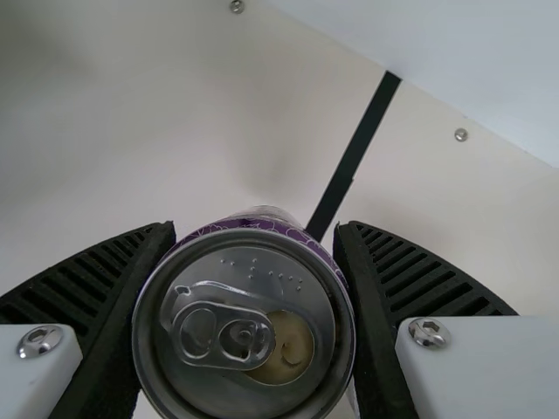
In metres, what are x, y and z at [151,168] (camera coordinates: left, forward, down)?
(0.118, 0.315, -0.037)

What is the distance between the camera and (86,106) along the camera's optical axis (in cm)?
31.3

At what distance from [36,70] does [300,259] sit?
0.348 metres

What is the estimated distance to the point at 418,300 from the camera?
0.078m

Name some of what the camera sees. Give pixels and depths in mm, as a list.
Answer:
- can (244,324): 81 mm

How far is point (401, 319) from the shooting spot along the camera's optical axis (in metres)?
0.074

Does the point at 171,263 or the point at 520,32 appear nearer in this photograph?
the point at 171,263

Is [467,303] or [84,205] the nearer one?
[467,303]

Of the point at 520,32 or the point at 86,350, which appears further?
the point at 520,32

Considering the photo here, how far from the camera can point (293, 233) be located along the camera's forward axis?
9.1cm

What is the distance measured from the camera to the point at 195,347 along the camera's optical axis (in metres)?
0.081

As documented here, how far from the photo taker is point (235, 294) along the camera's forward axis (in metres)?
0.085

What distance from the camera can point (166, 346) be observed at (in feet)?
0.277

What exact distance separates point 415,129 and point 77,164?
0.322 meters

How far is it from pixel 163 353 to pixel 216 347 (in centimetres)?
1.5

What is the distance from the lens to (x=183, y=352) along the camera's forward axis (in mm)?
80

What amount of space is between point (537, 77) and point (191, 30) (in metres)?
0.297

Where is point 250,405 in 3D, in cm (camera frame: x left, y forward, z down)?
(0.7, 8.2, 4.8)
